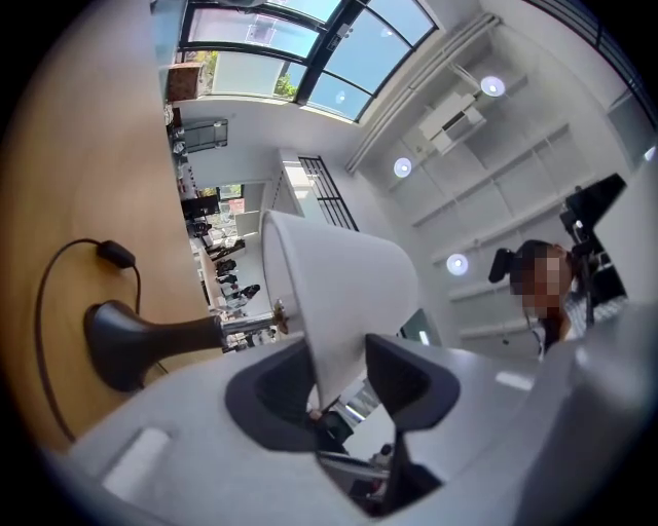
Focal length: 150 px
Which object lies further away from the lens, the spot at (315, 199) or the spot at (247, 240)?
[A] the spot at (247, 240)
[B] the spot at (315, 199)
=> A
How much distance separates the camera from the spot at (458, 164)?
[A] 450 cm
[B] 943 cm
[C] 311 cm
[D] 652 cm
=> C
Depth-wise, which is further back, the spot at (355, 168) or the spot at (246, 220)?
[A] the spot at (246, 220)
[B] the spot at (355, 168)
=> A
